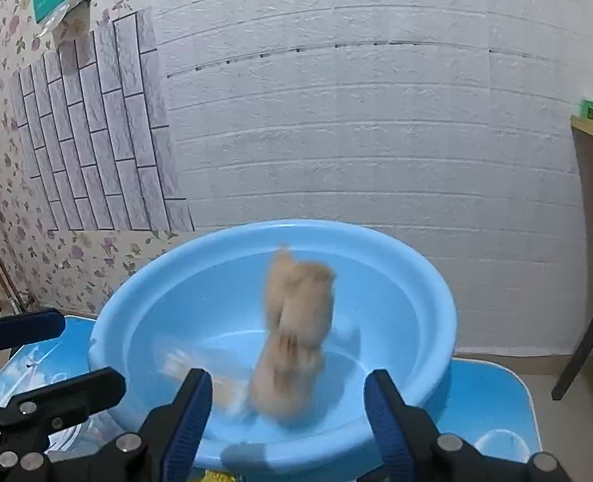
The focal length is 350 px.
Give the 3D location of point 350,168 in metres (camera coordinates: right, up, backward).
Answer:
(0.112, 0.152, -0.701)

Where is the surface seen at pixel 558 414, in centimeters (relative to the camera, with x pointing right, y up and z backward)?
(74.3, -44.9, -65.8)

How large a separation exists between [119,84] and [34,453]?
34.68 inches

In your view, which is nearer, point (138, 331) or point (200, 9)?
point (138, 331)

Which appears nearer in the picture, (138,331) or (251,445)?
(251,445)

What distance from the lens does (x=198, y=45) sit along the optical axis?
0.636 meters

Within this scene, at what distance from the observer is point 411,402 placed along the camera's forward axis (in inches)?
5.57

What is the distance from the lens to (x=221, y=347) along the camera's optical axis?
0.311m

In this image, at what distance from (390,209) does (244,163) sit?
0.335m

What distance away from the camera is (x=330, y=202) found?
0.747 m

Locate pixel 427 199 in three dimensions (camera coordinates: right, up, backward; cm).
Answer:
(27.6, 9.3, -68.7)

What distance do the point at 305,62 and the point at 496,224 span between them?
52.1 centimetres

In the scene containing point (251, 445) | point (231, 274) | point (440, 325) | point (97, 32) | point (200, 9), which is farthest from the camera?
point (97, 32)

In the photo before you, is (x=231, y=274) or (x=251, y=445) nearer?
(x=251, y=445)

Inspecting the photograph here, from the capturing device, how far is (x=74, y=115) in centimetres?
77.7

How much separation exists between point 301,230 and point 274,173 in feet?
1.427

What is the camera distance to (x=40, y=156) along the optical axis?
2.854 feet

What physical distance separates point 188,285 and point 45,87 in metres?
0.928

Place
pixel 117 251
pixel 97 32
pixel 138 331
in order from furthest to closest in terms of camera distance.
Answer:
pixel 117 251 > pixel 97 32 > pixel 138 331

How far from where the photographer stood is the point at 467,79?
0.552m

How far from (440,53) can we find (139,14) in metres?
0.652

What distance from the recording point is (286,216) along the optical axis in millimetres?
788

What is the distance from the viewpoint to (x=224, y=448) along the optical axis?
12.7 centimetres
